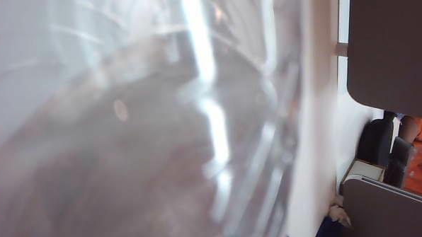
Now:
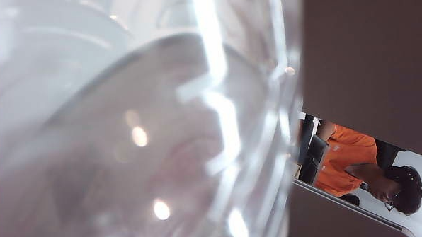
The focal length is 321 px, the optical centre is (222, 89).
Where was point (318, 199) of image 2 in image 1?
[407, 202]
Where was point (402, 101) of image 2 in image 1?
out of view
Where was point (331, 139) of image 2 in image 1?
[416, 140]
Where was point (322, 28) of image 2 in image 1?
[387, 17]
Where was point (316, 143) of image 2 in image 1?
[400, 146]
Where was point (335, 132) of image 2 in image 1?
[421, 133]
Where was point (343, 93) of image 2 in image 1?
[420, 82]
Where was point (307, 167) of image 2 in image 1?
[392, 171]
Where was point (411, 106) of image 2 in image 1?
out of view
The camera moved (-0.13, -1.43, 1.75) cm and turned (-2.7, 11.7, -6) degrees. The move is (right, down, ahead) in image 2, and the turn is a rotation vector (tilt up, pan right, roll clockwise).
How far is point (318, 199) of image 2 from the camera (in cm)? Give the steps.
Same point in image 1: (407, 202)
Lens distortion: small
With the camera's turn undone = (407, 202) rotated by (2.7, -11.7, 6) degrees = (316, 190)
Parallax in y = 190 − 199 = -9 px, too small to triangulate
Depth ≈ 68.3 cm
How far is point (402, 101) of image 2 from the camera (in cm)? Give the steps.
Same point in image 1: out of view, so can't triangulate
Depth ≈ 47.6 cm
